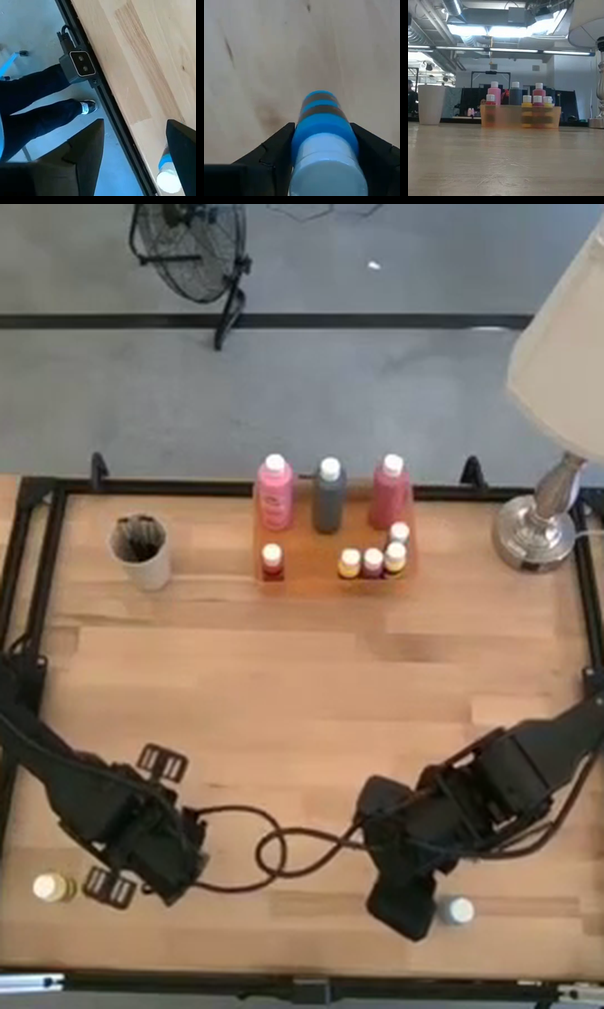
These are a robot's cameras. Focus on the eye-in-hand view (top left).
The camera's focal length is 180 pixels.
What distance separates the white-capped pot at (167, 177) from the camera (cm)? Format: JSON
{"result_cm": 19.7}
Find the left/right offset of the white-capped pot at (167, 177) relative to the tips of the gripper. (Unit: cm) Format: JSON Use signs: + is left.
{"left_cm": -4.2}
Using the camera on the wrist, should the hand be nudged up or down to point right at the white-capped pot at (167, 177)? Format: JSON
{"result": "down"}
